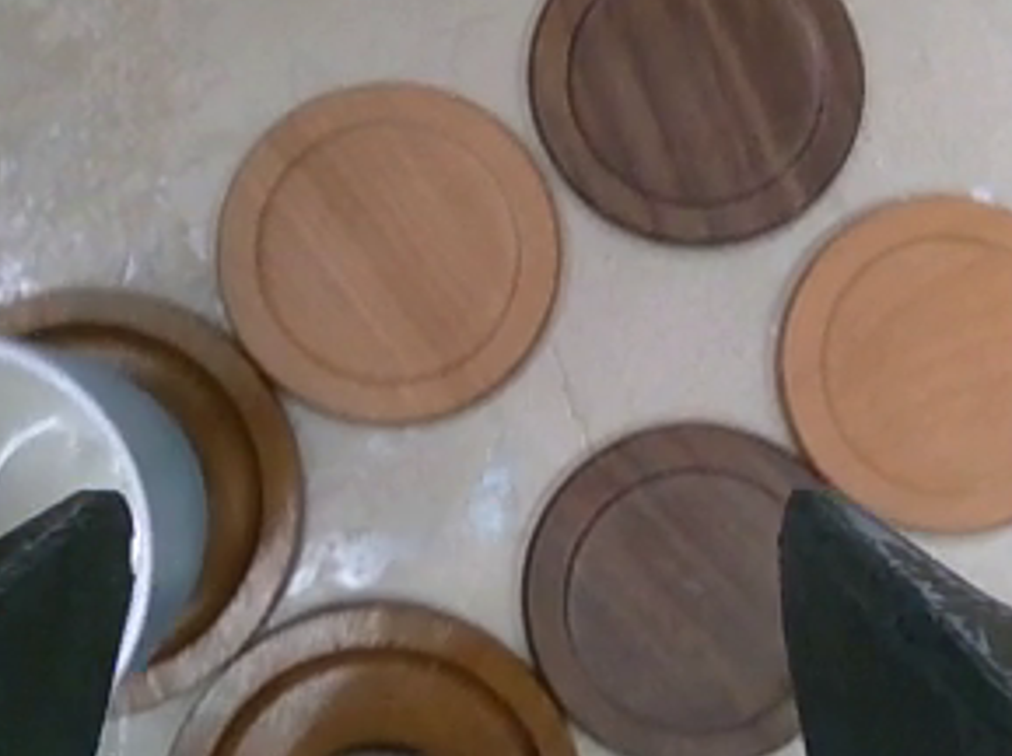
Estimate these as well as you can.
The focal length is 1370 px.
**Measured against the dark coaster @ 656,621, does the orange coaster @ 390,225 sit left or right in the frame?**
left

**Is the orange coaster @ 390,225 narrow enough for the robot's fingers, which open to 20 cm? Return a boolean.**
true

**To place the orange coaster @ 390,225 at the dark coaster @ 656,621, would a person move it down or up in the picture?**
down

